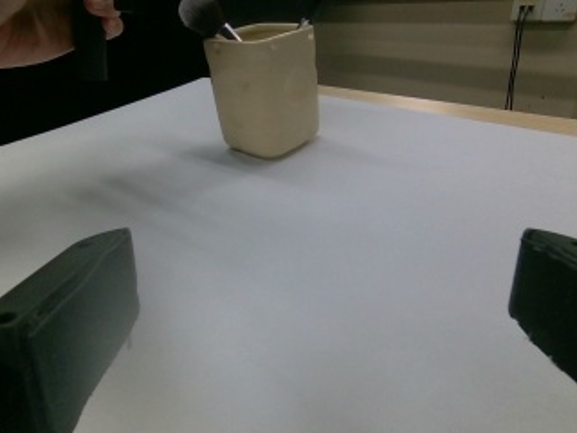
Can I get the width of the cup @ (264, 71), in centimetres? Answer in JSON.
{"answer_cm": 9.5}
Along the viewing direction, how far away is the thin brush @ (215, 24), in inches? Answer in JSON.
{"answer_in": 13.5}
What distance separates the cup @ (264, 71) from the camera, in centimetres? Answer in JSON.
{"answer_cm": 32.5}
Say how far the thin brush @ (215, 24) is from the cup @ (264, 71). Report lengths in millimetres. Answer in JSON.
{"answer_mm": 68}
